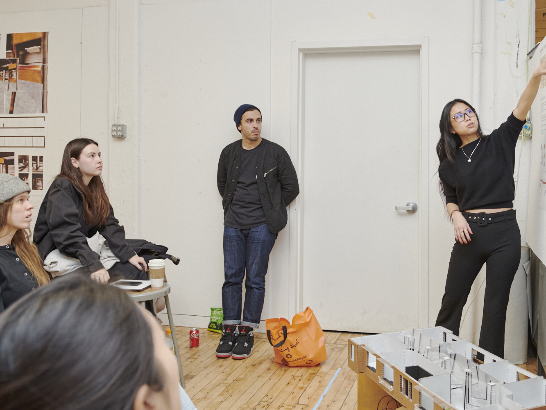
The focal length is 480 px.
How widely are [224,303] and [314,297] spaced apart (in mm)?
735

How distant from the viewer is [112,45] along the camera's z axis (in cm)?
395

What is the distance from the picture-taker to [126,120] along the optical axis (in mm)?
3959

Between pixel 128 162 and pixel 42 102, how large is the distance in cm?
97

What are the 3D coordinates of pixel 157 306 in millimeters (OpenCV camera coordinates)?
(-742, 647, 3091)

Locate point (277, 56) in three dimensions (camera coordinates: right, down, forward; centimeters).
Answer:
(4, -113, 366)

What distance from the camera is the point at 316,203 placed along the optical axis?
3.75 m

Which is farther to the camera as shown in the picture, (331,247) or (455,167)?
(331,247)

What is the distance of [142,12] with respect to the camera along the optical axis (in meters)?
3.92

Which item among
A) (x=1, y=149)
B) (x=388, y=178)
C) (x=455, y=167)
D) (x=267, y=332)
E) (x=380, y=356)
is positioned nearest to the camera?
(x=380, y=356)

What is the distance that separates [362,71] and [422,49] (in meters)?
0.46

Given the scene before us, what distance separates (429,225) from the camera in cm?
342

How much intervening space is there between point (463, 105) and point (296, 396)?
1.81m

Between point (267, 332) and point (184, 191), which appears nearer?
point (267, 332)

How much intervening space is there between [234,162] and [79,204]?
3.97 ft

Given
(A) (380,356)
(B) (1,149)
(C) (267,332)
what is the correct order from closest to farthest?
(A) (380,356) → (C) (267,332) → (B) (1,149)

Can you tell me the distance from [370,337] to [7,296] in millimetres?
1546

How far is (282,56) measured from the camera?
3.65 m

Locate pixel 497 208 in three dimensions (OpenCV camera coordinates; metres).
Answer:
(1.15, 0.02, 2.42)

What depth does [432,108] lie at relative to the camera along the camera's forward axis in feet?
11.1

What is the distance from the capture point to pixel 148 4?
3903 millimetres

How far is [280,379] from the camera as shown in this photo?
283 cm
